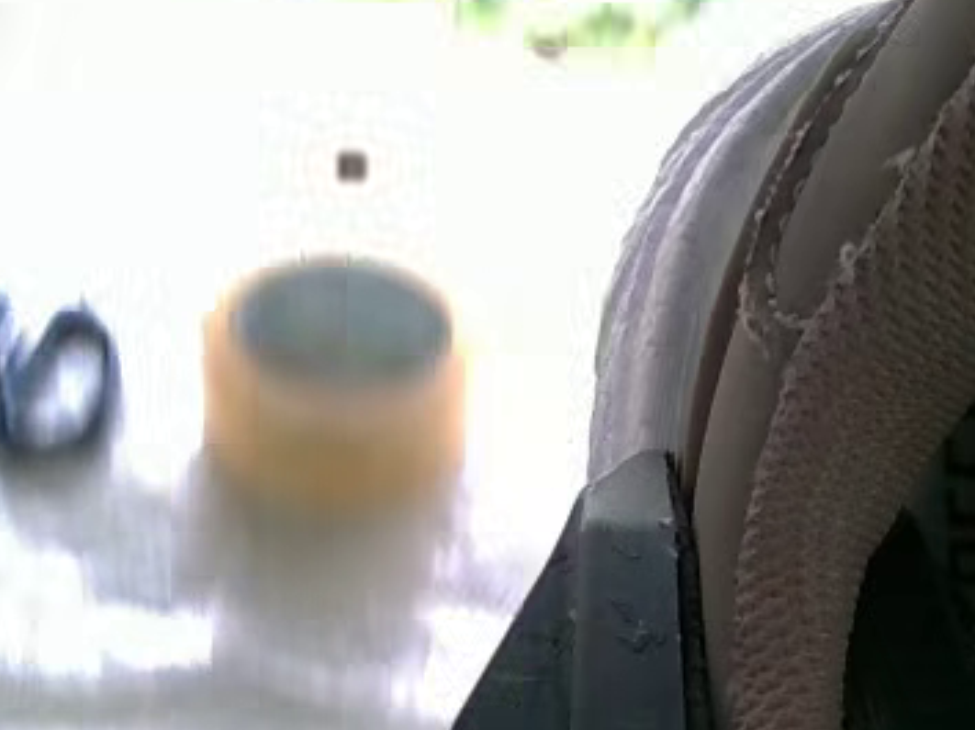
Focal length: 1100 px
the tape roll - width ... 3.6 in.
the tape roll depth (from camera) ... 15.0 in.
